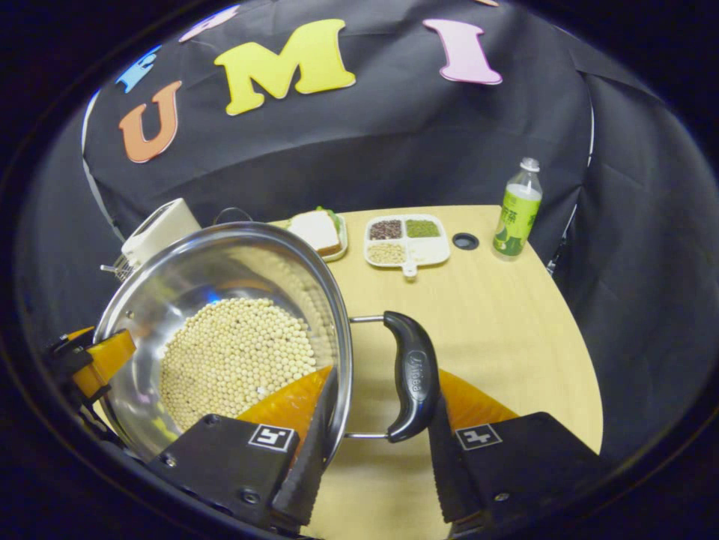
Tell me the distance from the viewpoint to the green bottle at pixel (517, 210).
32.3 cm
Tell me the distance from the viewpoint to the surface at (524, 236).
35.6 cm
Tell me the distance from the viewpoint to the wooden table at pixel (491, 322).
32.1 cm
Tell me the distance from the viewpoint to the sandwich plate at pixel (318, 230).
49.3 cm
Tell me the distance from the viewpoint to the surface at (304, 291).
18.1 cm
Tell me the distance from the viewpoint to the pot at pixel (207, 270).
21.8 cm
